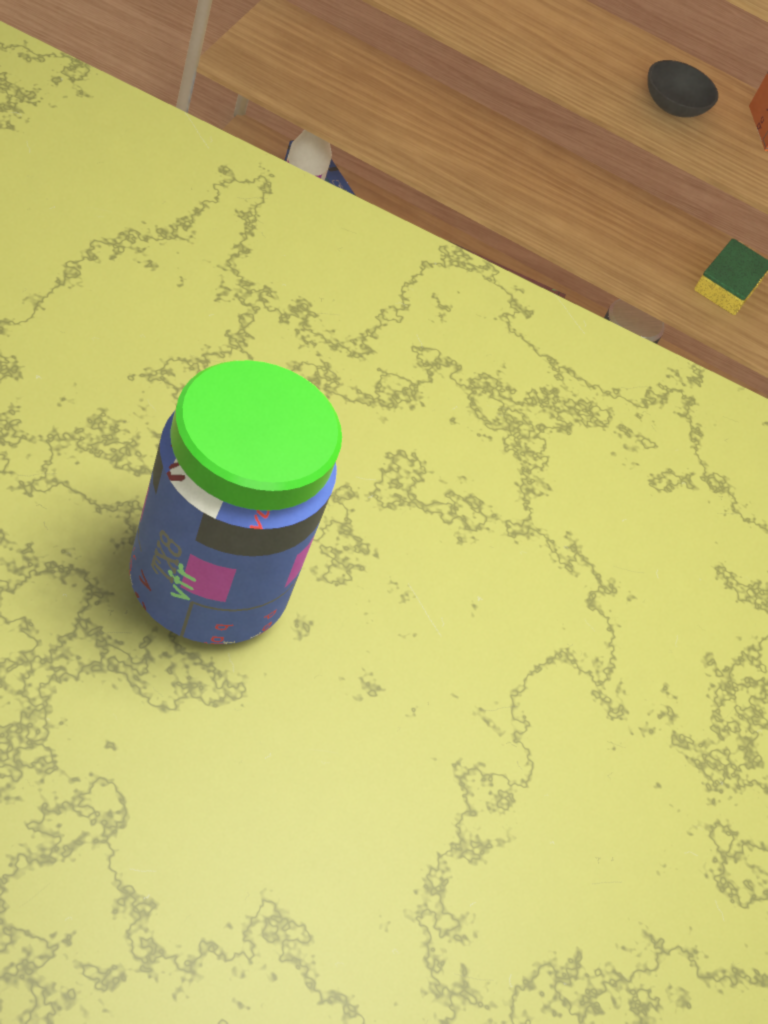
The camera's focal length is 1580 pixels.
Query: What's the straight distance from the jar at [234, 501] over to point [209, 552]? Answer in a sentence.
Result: The distance is about 2.8 cm.
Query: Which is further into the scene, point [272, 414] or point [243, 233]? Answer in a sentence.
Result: It would be point [243, 233].
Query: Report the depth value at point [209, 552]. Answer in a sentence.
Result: I'd estimate 54.9 cm.
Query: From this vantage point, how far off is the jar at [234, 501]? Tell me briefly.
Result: Roughly 53.0 cm.
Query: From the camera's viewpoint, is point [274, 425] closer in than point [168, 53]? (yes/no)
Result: Yes.
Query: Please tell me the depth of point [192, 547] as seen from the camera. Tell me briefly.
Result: 55.1 cm or so.
